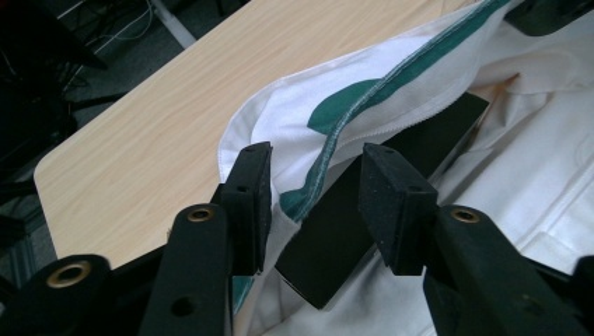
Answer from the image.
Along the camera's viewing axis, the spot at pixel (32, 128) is 48.8 in out.
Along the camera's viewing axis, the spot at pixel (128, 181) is 13.3 in out.
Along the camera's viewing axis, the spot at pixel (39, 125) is 49.4 in out.
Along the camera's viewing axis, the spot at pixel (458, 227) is 2.7 in out.
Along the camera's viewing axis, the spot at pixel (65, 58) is 56.1 in out.
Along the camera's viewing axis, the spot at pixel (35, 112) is 48.7 in out.
